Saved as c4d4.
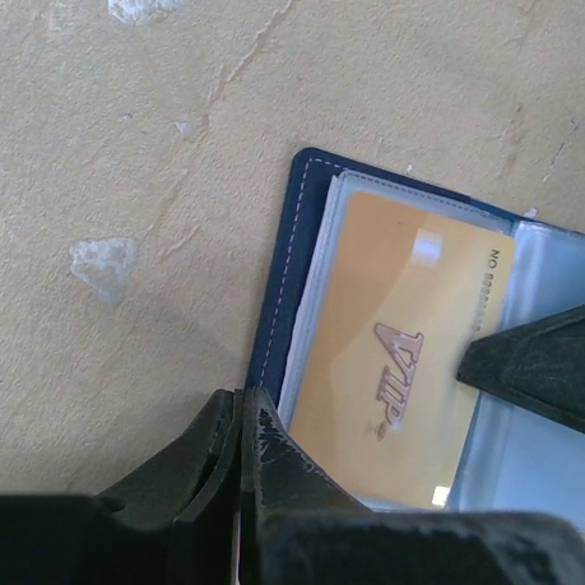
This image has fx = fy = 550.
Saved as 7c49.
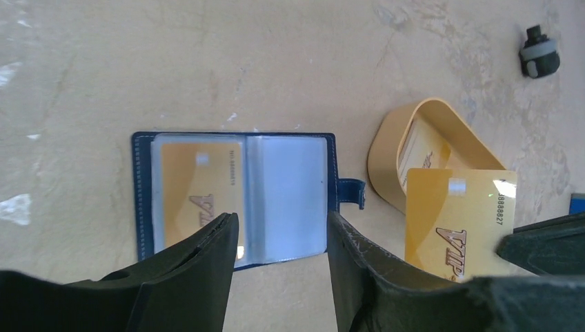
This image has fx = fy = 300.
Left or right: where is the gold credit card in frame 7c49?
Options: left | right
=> right
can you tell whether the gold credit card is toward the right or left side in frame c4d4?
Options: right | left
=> right
